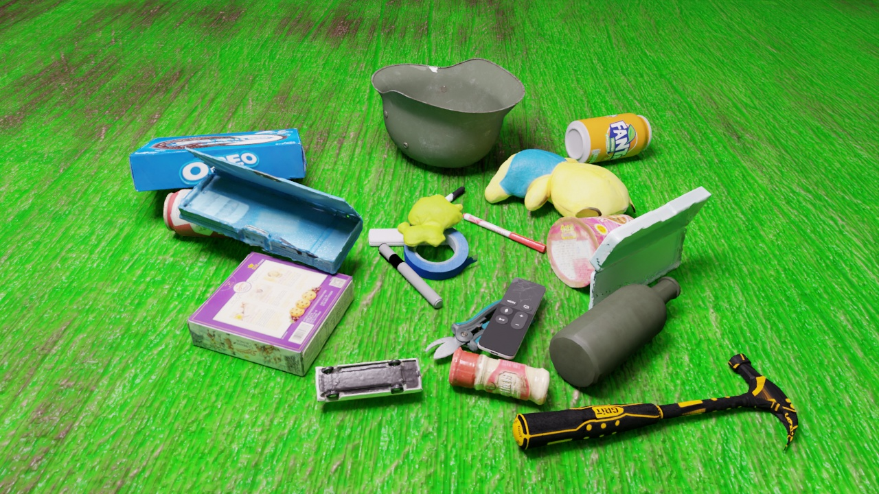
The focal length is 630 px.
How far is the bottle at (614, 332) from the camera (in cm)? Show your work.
Edge pixels: (556, 371), (679, 284)
Physical span: about 18.1 cm
Apparent span = sqrt((679 - 556)^2 + (371 - 284)^2) = 151 px
Depth = focal length * physical span / apparent span = 630 * 18.1 / 151 = 75.5 cm
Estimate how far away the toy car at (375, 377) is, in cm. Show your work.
Edge pixels: (315, 385), (421, 375)
Physical span: about 11.5 cm
Apparent span = sqrt((421 - 315)^2 + (385 - 375)^2) = 106 px
Depth = focal length * physical span / apparent span = 630 * 11.5 / 106 = 68.3 cm
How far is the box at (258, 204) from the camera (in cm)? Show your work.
Edge pixels: (193, 188), (354, 241)
Physical span: about 21.7 cm
Apparent span = sqrt((354 - 193)^2 + (241 - 188)^2) = 169 px
Depth = focal length * physical span / apparent span = 630 * 21.7 / 169 = 80.9 cm
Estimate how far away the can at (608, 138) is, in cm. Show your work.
Edge pixels: (564, 144), (651, 131)
Physical span: about 15.9 cm
Apparent span = sqrt((651 - 564)^2 + (144 - 131)^2) = 88 px
Depth = focal length * physical span / apparent span = 630 * 15.9 / 88 = 113.8 cm
